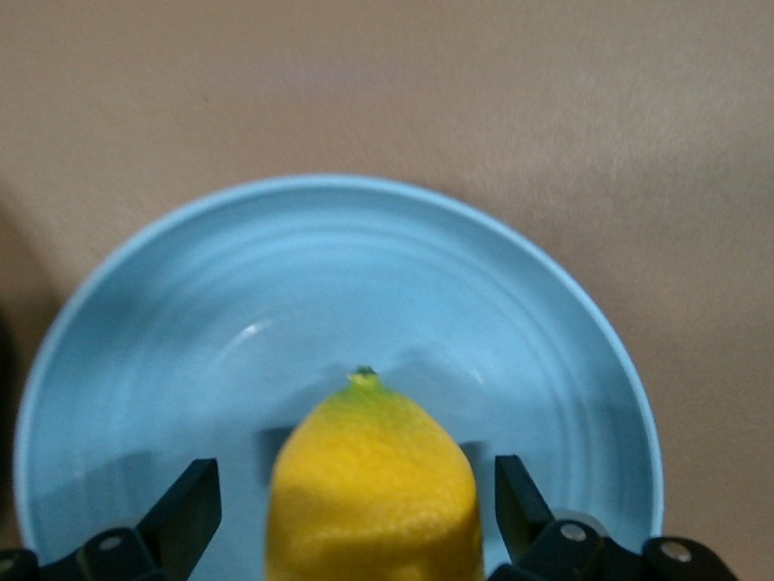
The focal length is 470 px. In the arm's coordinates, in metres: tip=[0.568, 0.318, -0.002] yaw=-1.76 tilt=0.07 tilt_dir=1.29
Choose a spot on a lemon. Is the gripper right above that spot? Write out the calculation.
Lemon: at (371, 502)
Spot straight below the gripper: (358, 462)
Offset right in the picture ~ 0.010 m
Offset up in the picture ~ 0.016 m (measured in the arm's xy plane; from this camera angle, the point appears below the landing spot)
Picture right, in the arm's axes = (cos(yaw), sin(yaw)) = (cos(-1.76), sin(-1.76)) = (-0.188, -0.982)
Picture up, in the arm's axes = (-sin(yaw), cos(yaw)) = (0.982, -0.188)
Move = offset right * picture right + offset up * picture up = 0.010 * (-0.188, -0.982) + 0.016 * (0.982, -0.188) = (0.014, -0.013) m
Target = tip + move = (0.568, 0.318) + (0.014, -0.013) = (0.582, 0.305) m
Length of the move = sqrt(0.014**2 + (-0.013)**2) = 0.019 m
Lined up (within 0.02 m)? 0.019 < 0.02, so yes
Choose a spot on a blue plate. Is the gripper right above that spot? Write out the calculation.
Blue plate: at (237, 311)
Spot straight below the gripper: (358, 462)
Offset right in the picture ~ -0.039 m
Offset up in the picture ~ 0.054 m
Picture right, in the arm's axes = (cos(yaw), sin(yaw)) = (cos(-1.76), sin(-1.76)) = (-0.188, -0.982)
Picture up, in the arm's axes = (-sin(yaw), cos(yaw)) = (0.982, -0.188)
Move = offset right * picture right + offset up * picture up = -0.039 * (-0.188, -0.982) + 0.054 * (0.982, -0.188) = (0.060, 0.028) m
Target = tip + move = (0.568, 0.318) + (0.060, 0.028) = (0.628, 0.346) m
Length of the move = sqrt(0.060**2 + 0.028**2) = 0.066 m
Lined up (within 0.02 m)? 0.066 >= 0.02, so no
